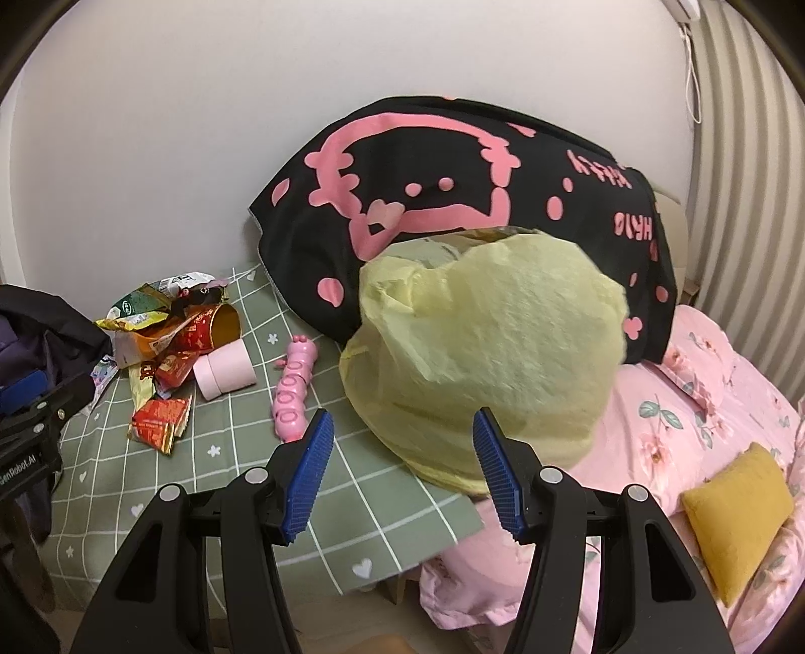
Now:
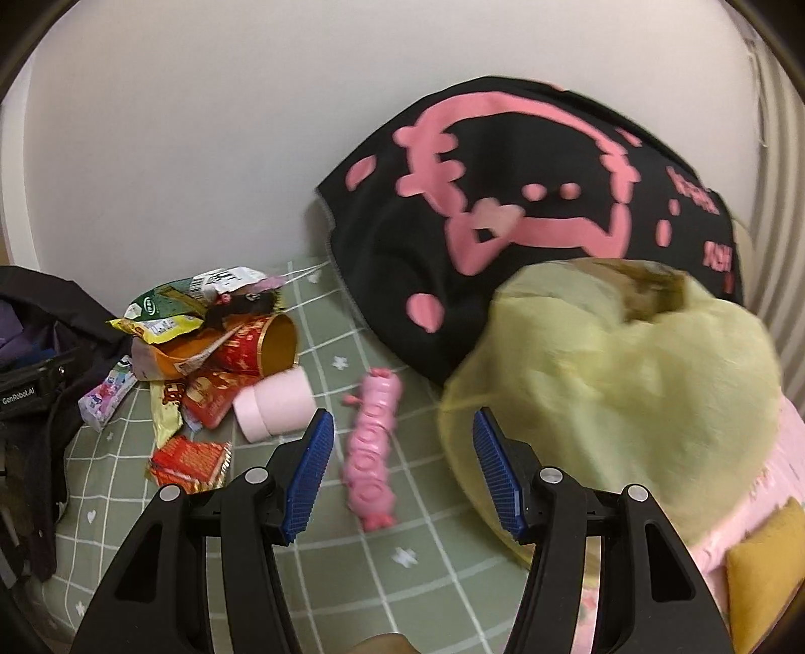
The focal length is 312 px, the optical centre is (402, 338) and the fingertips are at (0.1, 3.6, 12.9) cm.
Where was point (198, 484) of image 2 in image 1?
[168, 427]
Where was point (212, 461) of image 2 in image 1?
[178, 412]
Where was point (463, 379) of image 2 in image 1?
[356, 337]
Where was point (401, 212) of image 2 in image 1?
[311, 218]
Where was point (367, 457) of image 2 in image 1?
[287, 395]
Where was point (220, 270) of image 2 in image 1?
[180, 274]
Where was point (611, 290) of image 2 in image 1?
[451, 251]
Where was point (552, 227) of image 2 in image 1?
[433, 215]
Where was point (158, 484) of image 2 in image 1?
[138, 437]
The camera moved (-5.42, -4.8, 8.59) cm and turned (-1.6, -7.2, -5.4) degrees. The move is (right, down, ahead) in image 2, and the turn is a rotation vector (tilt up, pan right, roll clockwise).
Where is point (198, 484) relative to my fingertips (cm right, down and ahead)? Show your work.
Same point in image 1: (168, 427)
Lens distortion: too large to triangulate
Depth by eye ≈ 17.5 cm
Right of the camera ≈ -15.1 cm
Down from the camera ≈ 10.8 cm
From the fingertips = (right, down, depth) - fingertips = (-15.1, 10.8, 17.5) - (0.1, 3.6, 12.9) = (-15.2, 7.2, 4.6) cm
Between the fingers? no
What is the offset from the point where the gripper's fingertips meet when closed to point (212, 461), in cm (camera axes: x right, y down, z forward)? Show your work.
Same point in image 1: (178, 412)
Lens distortion: too large to triangulate
Depth by eye ≈ 19.5 cm
Right of the camera ≈ -14.7 cm
Down from the camera ≈ 9.5 cm
From the fingertips = (right, down, depth) - fingertips = (-14.7, 9.5, 19.5) - (0.1, 3.6, 12.9) = (-14.8, 5.9, 6.6) cm
Between the fingers? no
